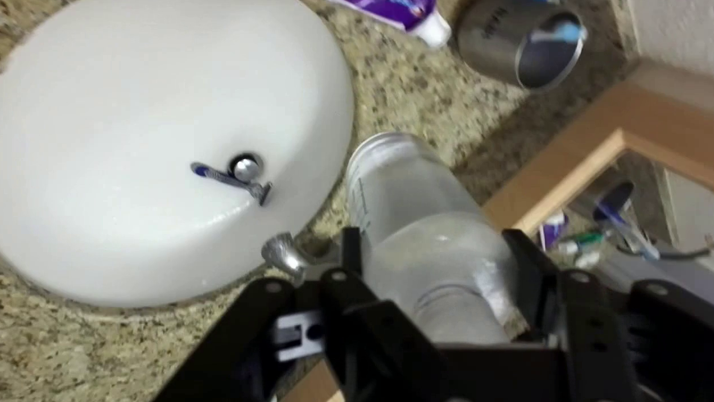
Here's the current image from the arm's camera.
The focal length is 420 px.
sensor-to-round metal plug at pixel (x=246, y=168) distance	459 millimetres
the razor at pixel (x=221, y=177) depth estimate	449 millimetres
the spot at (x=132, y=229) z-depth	446 millimetres
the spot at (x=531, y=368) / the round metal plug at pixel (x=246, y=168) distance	409 millimetres
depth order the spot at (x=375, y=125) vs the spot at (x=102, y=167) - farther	The spot at (x=375, y=125)
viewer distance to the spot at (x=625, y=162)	630 millimetres
